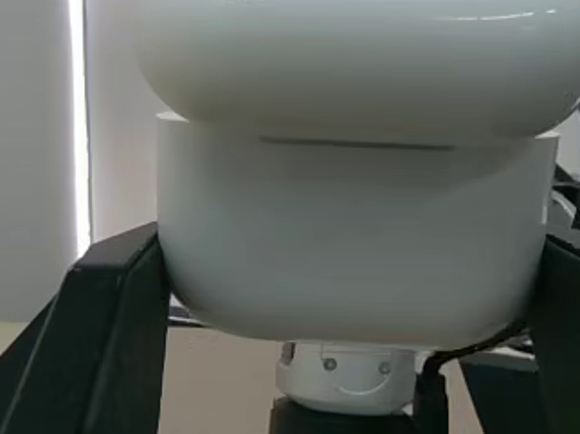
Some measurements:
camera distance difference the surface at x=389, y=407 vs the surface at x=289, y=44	168 mm
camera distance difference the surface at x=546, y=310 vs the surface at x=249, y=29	22 mm
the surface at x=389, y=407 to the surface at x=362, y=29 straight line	189 mm
